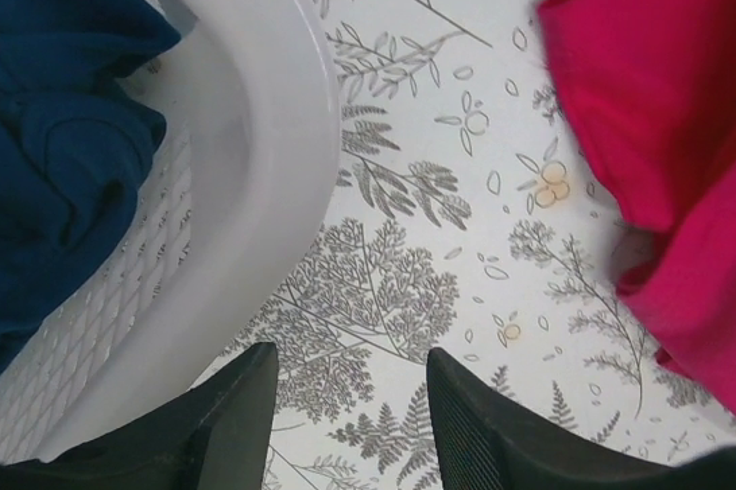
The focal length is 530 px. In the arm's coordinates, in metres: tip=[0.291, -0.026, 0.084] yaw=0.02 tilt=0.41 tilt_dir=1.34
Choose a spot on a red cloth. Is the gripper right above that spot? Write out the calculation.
Red cloth: at (673, 57)
Where the gripper would land: (331, 259)
Offset right in the picture ≈ 0.115 m
Offset up in the picture ≈ 0.074 m
Picture right, in the arm's axes = (cos(yaw), sin(yaw)) = (cos(0.02), sin(0.02)) = (1.000, 0.020)
Picture up, in the arm's axes = (-sin(yaw), cos(yaw)) = (-0.020, 1.000)
Move = offset right × picture right + offset up × picture up = 0.115 × (1.000, 0.020) + 0.074 × (-0.020, 1.000) = (0.114, 0.076) m
New position = tip + move = (0.291, -0.026) + (0.114, 0.076) = (0.405, 0.050) m
Distance to move = √(0.114² + 0.076²) = 0.137 m
Lined up (within 0.02 m)? 0.137 ≥ 0.02, so no
